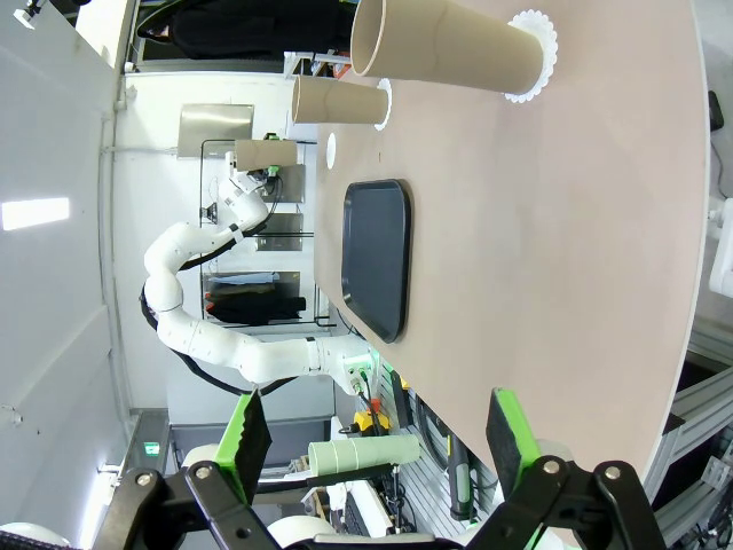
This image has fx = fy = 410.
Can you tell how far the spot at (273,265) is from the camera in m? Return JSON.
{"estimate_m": 4.46}

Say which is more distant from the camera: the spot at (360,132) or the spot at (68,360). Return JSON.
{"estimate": "spot at (68,360)"}

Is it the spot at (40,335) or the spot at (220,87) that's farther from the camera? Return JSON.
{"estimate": "spot at (220,87)"}

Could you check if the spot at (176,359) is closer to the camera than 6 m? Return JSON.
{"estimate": true}

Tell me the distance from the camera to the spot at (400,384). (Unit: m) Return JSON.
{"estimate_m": 1.00}

